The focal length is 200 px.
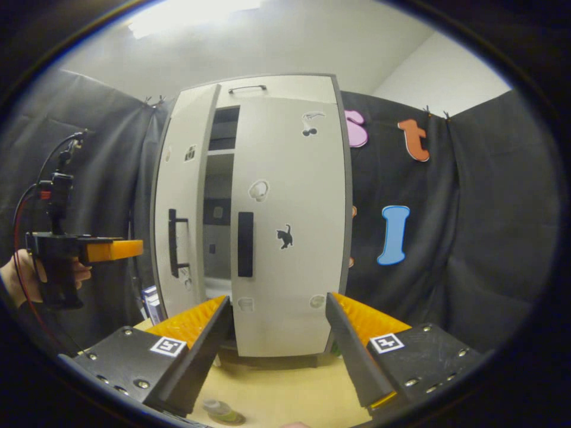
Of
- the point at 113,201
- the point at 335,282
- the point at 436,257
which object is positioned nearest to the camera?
the point at 335,282

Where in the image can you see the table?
[281,398]

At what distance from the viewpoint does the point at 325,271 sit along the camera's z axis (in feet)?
1.30

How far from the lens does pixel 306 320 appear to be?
1.276 ft

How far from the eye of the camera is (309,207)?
16.10 inches

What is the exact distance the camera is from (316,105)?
420 millimetres

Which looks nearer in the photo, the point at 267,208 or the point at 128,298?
the point at 267,208

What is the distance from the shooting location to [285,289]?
0.40 meters

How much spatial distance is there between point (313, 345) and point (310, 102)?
72.6 cm

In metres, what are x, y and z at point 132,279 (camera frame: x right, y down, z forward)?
(-0.773, 0.373, 0.683)

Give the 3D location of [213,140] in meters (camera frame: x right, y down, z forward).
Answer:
(-0.313, -0.372, 0.745)

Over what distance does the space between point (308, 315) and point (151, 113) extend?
4.143 ft

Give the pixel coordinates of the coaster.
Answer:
(228, 420)

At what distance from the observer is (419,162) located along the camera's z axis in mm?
757

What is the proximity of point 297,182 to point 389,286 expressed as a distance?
2.556 ft

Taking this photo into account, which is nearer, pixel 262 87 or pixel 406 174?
pixel 262 87

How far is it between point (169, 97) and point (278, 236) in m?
1.14

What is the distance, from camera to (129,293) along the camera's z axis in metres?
0.63

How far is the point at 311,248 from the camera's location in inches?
15.92
